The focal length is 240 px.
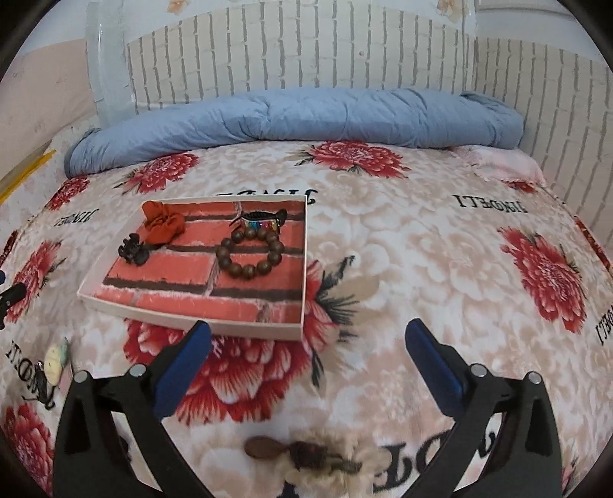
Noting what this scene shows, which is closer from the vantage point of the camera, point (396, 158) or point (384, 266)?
point (384, 266)

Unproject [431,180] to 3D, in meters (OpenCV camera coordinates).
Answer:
(0.308, -0.176, 0.510)

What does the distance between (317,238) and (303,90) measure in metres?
0.683

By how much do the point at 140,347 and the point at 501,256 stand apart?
1.844 feet

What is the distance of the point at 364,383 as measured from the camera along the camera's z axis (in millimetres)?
201

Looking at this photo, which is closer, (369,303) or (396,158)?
(369,303)

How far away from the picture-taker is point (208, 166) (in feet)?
1.864

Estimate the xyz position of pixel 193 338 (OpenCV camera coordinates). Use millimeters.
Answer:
(-50, 38, 90)

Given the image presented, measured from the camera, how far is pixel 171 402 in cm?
6.1

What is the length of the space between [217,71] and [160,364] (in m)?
1.222

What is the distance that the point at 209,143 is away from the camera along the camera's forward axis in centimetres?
67.2

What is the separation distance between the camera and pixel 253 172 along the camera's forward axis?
516 mm

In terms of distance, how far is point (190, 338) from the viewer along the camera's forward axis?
8.8 centimetres

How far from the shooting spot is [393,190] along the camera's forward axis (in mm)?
455

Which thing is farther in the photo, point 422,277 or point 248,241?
point 248,241

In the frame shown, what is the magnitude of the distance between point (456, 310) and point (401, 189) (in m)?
0.294

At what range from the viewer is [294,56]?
2.629 ft

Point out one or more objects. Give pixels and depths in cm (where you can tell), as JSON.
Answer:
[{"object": "brown bead bracelet", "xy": [248, 253]}, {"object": "pineapple", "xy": [56, 364]}, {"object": "rolled blue quilt", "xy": [299, 118], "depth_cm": 64.5}, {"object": "orange scrunchie", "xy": [162, 222], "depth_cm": 33.5}, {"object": "multicolour woven bracelet", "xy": [265, 220]}, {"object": "fluffy pompom", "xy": [307, 453], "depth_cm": 13.8}]
